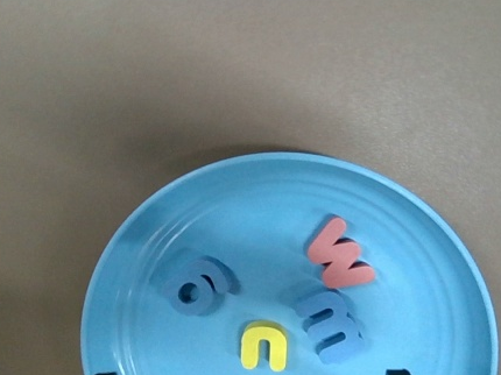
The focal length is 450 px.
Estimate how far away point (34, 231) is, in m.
0.23
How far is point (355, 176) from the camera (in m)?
0.20
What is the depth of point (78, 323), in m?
0.24
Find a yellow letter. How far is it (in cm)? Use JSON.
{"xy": [259, 332], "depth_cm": 22.5}
